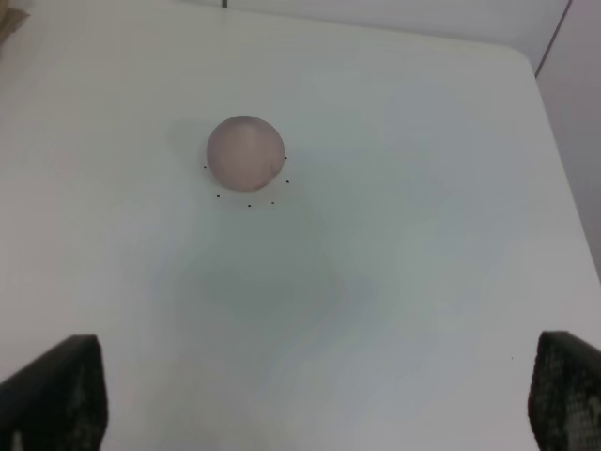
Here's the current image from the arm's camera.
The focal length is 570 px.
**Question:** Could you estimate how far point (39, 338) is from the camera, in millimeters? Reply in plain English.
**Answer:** From where the picture was taken, point (39, 338) is about 394 mm away.

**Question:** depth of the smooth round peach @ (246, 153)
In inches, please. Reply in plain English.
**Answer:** The smooth round peach @ (246, 153) appears at a camera distance of 18.3 in.

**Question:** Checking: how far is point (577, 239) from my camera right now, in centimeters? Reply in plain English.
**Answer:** The z-distance from the camera to point (577, 239) is 51.6 cm.

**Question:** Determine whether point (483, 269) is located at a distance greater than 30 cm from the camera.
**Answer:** yes

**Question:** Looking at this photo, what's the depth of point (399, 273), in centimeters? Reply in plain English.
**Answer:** From the lens, point (399, 273) is about 46.4 cm away.

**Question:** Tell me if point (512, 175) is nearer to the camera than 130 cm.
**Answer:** yes

